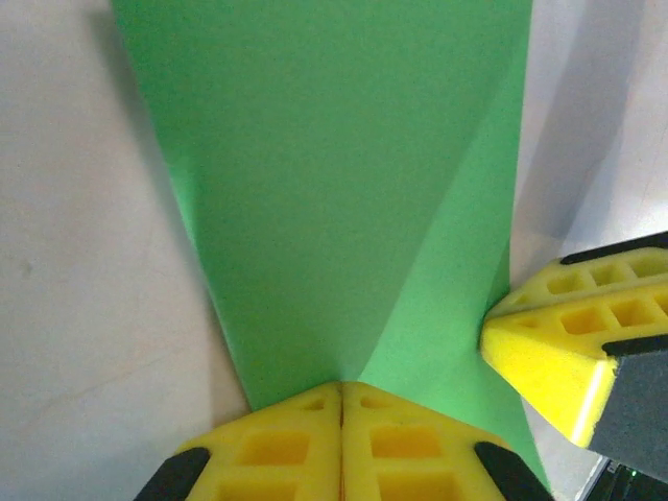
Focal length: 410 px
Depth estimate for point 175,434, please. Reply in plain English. From the lens, point 175,434 is about 69 millimeters away.
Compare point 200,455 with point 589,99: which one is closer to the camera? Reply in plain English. Of point 589,99 and point 200,455, the one nearer the lens is point 200,455.
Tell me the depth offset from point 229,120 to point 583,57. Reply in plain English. Seen from the camera, point 583,57 lies further off than point 229,120 by about 79 millimeters.
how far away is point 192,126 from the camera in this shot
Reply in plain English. The image puts point 192,126 at a depth of 58 millimeters.
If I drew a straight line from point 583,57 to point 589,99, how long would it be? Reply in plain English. The estimated distance from point 589,99 to point 583,57 is 17 millimeters.
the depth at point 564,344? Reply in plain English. From the lens, point 564,344 is about 111 millimeters away.
